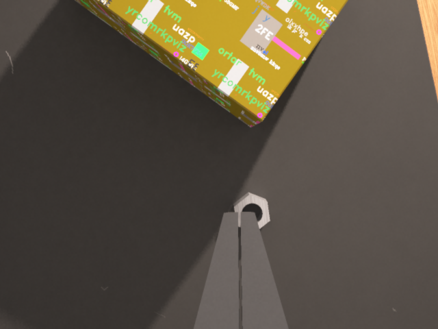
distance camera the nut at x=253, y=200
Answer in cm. 27.1 cm
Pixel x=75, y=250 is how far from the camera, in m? 0.290 m
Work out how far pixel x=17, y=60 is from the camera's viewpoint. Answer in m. 0.281 m
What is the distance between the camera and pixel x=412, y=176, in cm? 28.0 cm
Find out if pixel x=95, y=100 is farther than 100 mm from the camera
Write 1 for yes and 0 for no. 1
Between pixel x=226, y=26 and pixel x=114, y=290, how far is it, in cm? 21.9 cm
